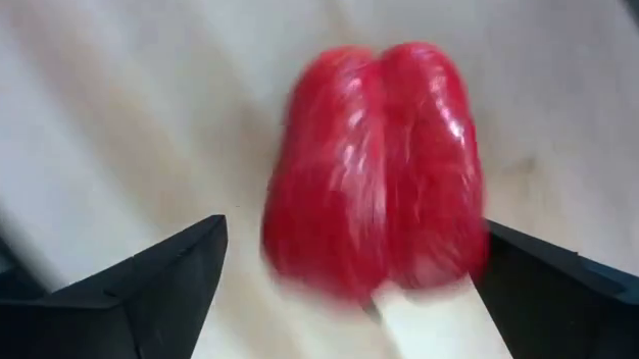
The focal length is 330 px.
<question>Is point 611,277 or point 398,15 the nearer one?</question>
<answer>point 611,277</answer>
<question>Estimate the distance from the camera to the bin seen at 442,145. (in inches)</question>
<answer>not visible</answer>
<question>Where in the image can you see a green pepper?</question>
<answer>no green pepper visible</answer>
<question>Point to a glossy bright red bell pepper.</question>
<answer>378,162</answer>
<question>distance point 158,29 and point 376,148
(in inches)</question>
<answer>4.1</answer>
